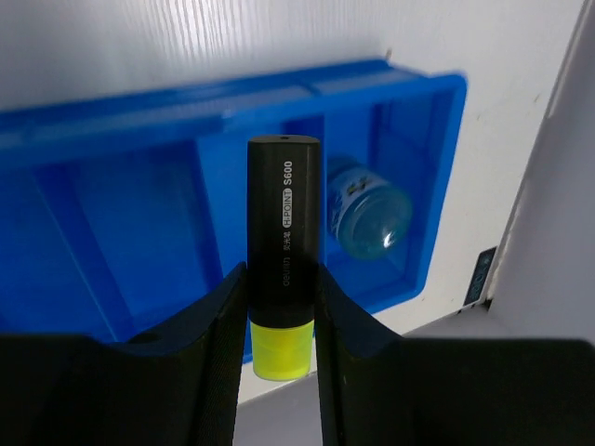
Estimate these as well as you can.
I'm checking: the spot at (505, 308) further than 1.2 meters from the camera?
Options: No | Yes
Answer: No
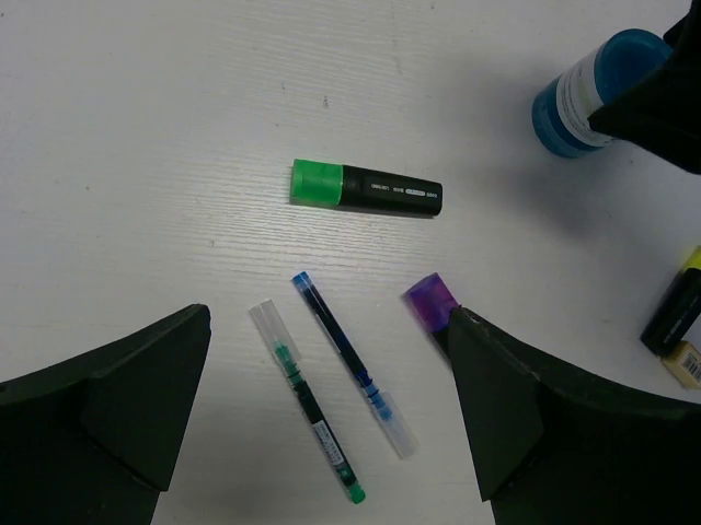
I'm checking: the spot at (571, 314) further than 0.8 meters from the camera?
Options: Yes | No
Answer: No
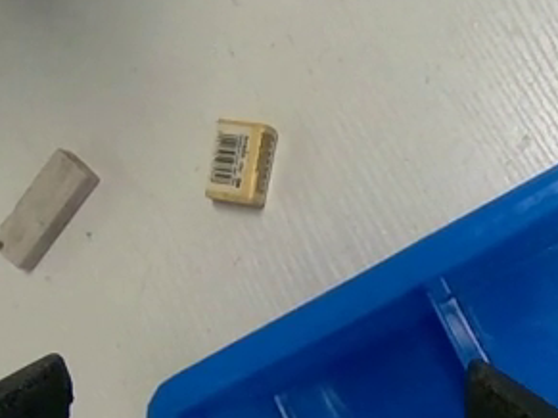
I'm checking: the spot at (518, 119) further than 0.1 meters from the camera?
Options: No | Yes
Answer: Yes
